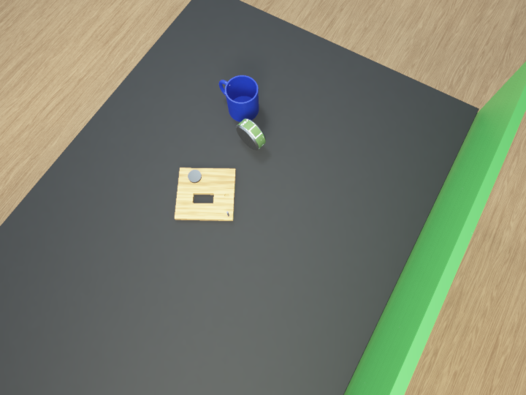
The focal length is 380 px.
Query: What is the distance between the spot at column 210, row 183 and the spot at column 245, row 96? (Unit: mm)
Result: 286 millimeters
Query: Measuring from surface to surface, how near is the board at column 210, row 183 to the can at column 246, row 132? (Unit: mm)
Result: 73 millimeters
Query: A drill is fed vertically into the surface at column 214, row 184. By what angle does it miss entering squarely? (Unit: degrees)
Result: 0°
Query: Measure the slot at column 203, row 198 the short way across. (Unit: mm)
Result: 28 millimeters
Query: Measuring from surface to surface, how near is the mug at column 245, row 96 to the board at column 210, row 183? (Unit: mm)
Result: 149 millimeters
